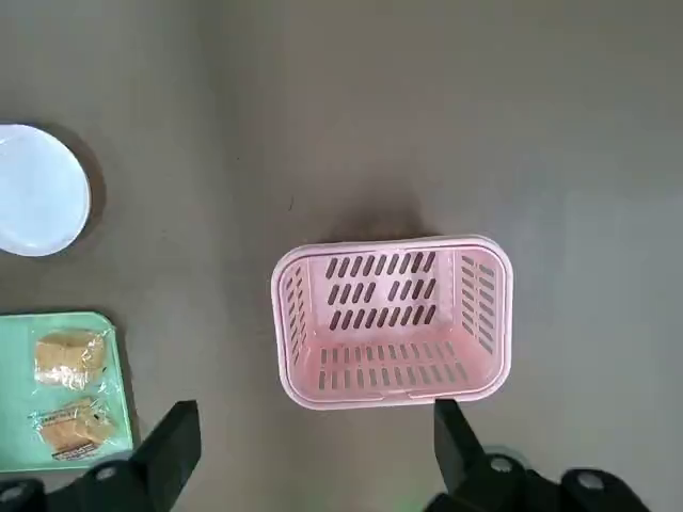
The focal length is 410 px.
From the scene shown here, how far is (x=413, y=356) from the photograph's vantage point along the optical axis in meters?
0.58

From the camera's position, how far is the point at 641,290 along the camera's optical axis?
61.5 cm

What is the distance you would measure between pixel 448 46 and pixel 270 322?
0.46 metres

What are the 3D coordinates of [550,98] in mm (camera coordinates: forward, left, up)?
(560, -283, 217)

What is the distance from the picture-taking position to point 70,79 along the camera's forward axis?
1.840 feet

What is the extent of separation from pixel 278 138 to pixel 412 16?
239mm

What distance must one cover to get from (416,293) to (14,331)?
0.62 m

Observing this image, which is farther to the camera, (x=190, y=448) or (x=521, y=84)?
(x=521, y=84)

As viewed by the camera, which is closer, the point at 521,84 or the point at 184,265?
the point at 521,84

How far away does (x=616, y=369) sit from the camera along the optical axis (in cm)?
64.1

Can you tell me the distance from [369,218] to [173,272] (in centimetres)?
30.3

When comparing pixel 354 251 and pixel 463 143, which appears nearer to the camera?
pixel 354 251

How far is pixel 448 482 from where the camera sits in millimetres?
124

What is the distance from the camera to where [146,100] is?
0.57 m

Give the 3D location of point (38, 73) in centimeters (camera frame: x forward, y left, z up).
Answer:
(56.0, 41.5, 25.2)

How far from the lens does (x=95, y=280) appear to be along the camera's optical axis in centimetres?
62.0

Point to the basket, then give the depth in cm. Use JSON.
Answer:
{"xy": [390, 321], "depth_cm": 62.5}

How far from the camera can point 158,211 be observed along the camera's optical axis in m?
0.60
